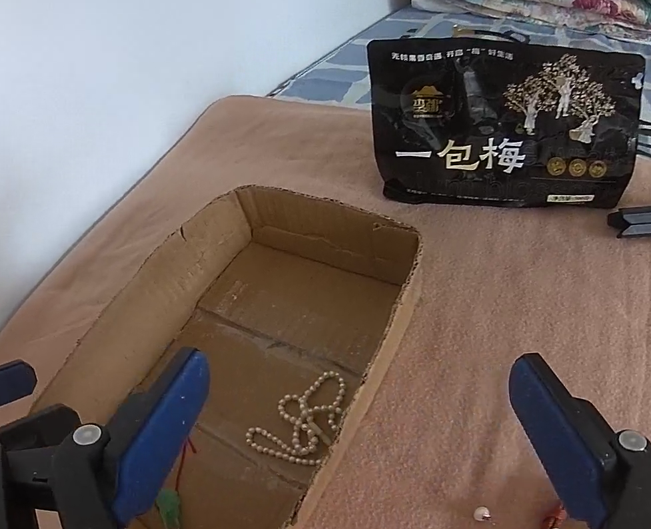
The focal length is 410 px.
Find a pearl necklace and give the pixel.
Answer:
(306, 421)

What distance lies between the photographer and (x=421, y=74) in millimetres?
295

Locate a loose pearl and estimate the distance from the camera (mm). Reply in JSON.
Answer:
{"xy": [480, 512], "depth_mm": 185}

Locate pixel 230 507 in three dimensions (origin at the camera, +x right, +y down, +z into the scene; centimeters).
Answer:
(-5.9, 14.5, 20.9)

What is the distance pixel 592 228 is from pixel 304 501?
319mm

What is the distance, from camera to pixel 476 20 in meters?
0.791

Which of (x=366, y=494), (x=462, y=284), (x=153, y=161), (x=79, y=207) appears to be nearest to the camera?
(x=366, y=494)

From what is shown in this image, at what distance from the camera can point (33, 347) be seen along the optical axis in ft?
1.047

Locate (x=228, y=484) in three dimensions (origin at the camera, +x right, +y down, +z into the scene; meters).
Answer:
(-0.060, 0.133, 0.219)

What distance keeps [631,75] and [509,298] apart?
8.30 inches

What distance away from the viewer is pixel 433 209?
36.0cm

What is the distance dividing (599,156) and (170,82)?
503mm

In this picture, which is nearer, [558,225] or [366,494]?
[366,494]

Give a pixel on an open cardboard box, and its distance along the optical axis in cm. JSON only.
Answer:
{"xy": [406, 301], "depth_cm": 23.6}

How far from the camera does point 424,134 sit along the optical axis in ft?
1.050

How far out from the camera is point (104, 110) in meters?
0.410

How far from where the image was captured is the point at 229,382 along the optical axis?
0.885ft

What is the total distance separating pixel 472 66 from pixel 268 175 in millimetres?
243

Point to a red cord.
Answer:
(170, 508)

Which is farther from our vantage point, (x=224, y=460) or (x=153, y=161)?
(x=153, y=161)

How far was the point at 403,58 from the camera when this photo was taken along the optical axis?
28.9 centimetres
